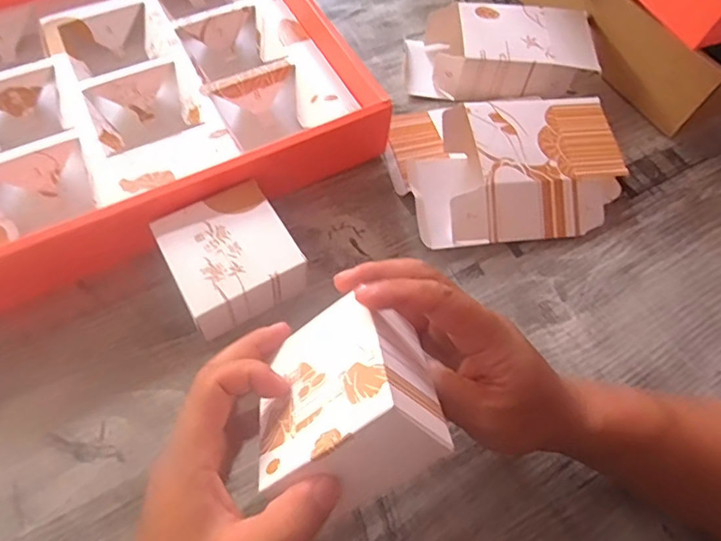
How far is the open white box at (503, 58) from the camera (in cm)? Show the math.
Edge pixels: (406, 54), (597, 54)
True size: about 19.6 cm
Size in pixels = 597 - 406 = 191 px
Focal length: about 510 px
Distance = focal length * true size / size in pixels = 510 * 19.6 / 191 = 52.3 cm
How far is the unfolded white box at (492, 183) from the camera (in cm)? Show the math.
Edge pixels: (393, 181), (624, 159)
True size: about 21.1 cm
Size in pixels = sqrt((624 - 393)^2 + (181 - 159)^2) = 232 px
Distance = focal length * true size / size in pixels = 510 * 21.1 / 232 = 46.4 cm
